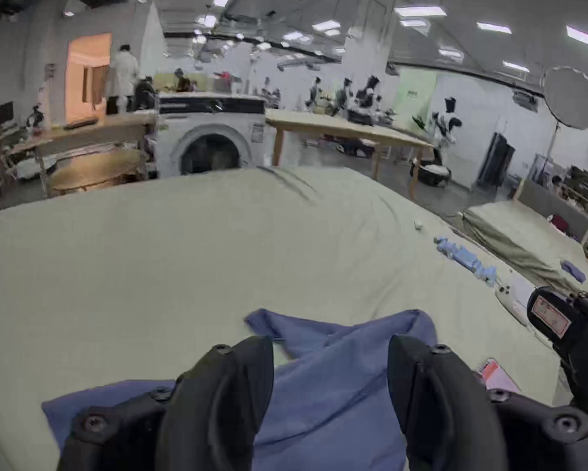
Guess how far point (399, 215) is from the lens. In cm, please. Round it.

~74 centimeters

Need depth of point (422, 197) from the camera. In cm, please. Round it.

~280 centimeters

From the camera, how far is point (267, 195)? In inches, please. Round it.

~28 inches

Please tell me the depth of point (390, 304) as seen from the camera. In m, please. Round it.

~0.39 meters

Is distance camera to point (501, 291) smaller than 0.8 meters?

yes

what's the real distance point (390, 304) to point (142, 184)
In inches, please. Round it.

~33 inches

